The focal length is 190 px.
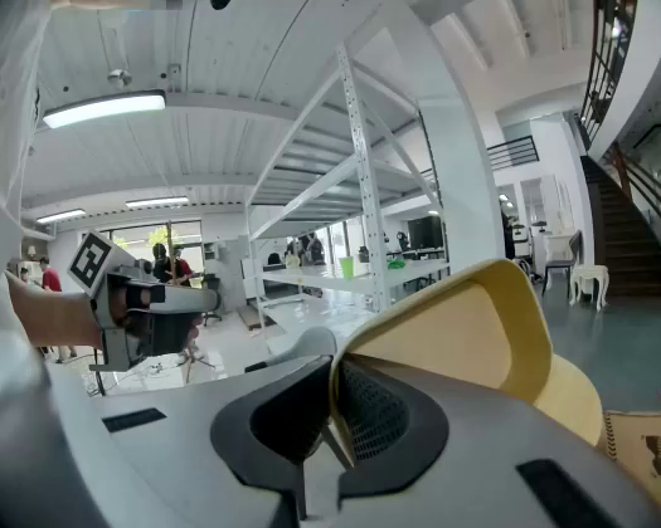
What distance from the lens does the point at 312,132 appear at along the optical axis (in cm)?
99.2

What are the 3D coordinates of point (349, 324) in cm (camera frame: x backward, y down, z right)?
(-133.3, 44.3, 13.3)

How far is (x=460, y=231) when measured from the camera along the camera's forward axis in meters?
0.72

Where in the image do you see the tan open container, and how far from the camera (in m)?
(470, 338), 0.133 m

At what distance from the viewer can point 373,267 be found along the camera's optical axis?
1.918ft

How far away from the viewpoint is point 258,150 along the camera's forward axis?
100.76 inches

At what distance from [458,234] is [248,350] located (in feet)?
8.67

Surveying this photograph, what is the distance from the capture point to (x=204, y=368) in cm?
184.3

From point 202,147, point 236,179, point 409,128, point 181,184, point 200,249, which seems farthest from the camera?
point 200,249

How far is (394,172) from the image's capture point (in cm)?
72.3

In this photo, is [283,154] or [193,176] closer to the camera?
[283,154]

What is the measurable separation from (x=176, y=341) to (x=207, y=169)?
139.74 inches

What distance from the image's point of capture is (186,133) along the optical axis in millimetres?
1767

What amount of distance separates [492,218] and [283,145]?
118.7cm

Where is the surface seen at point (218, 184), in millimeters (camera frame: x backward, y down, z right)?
(-2939, -1384, -1978)

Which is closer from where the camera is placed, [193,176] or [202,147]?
[202,147]

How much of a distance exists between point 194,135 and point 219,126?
36.6cm

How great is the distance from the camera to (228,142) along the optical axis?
2.20 metres
